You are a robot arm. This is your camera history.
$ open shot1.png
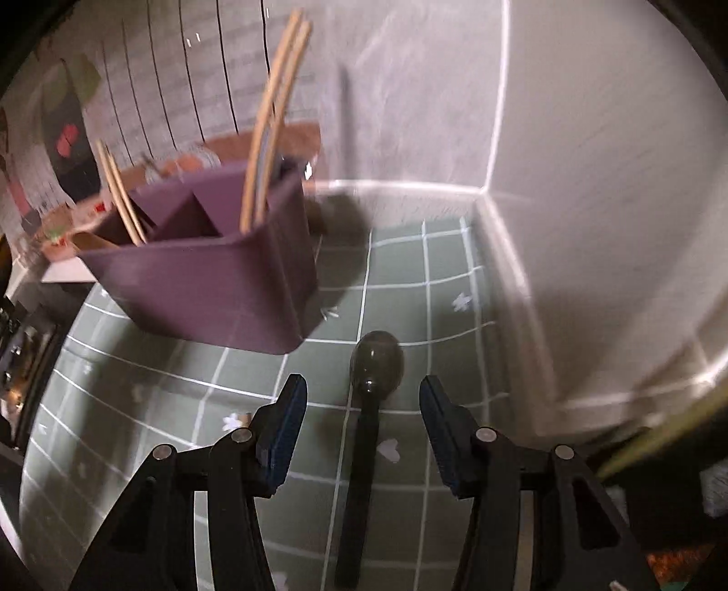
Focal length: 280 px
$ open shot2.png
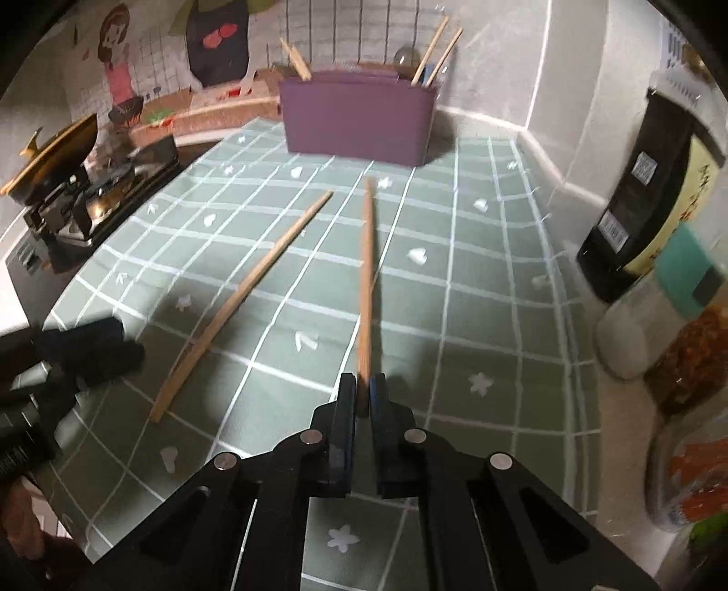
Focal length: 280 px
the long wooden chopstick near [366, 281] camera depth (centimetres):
18
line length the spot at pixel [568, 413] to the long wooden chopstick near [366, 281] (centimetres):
15
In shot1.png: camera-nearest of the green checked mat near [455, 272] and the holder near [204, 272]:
holder
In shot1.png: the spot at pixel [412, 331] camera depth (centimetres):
19
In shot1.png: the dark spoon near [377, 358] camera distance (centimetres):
18
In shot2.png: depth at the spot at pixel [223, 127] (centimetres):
42
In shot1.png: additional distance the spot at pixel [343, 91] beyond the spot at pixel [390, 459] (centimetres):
3
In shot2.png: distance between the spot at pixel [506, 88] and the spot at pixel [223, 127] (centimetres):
51
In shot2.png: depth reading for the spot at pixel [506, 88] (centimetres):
27
